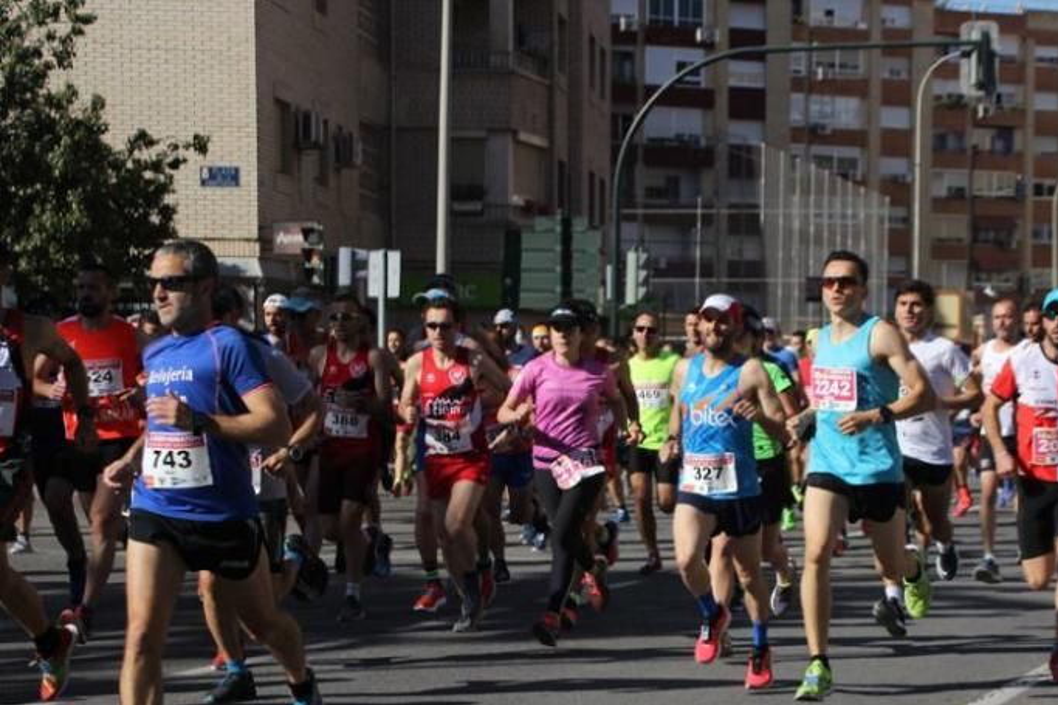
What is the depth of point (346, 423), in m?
14.51
